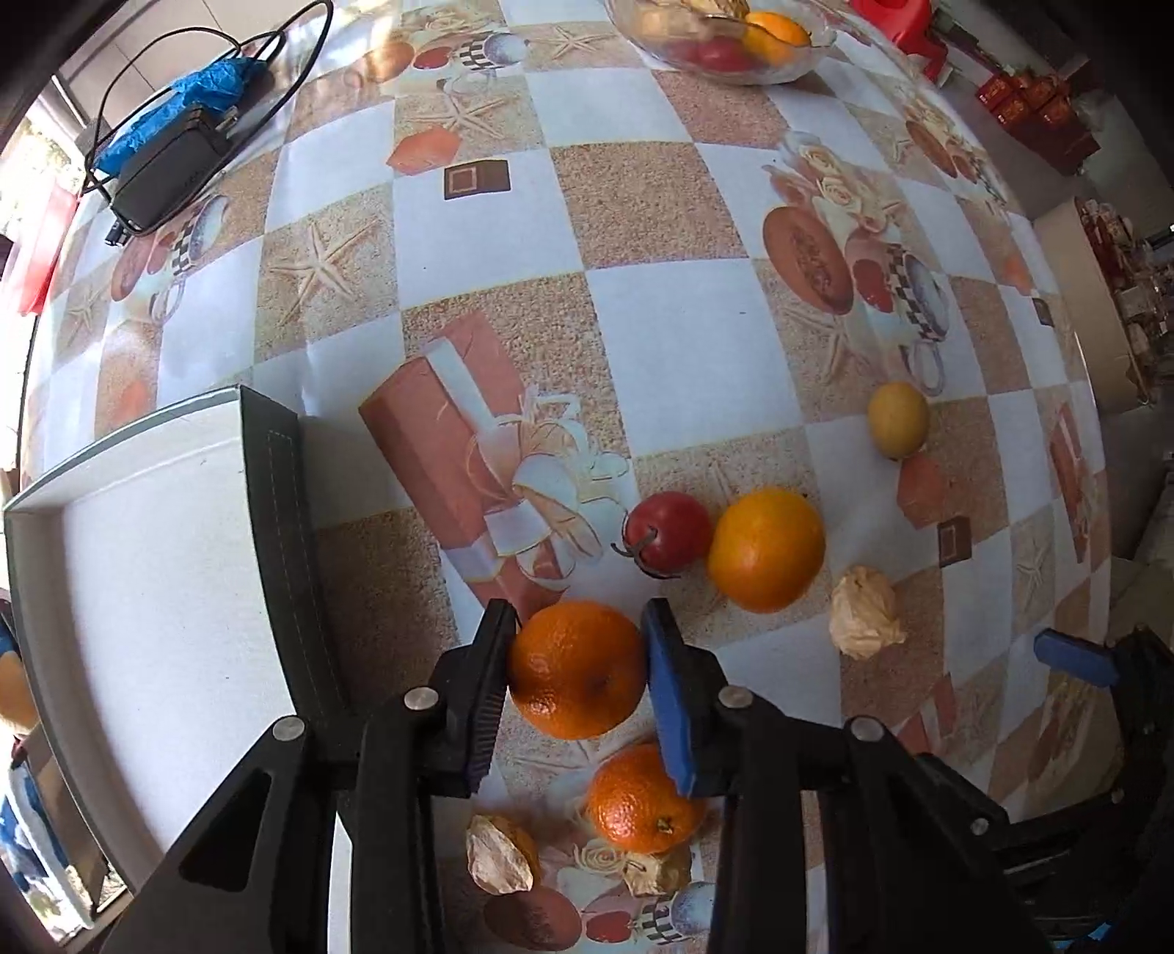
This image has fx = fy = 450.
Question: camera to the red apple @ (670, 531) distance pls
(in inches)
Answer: about 4.6in

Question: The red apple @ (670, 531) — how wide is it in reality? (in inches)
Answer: about 0.9in

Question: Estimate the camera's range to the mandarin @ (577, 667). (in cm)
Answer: about 9.7cm

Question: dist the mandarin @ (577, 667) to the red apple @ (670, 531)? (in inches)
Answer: about 1.7in

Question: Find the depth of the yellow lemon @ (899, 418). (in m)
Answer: about 0.122m

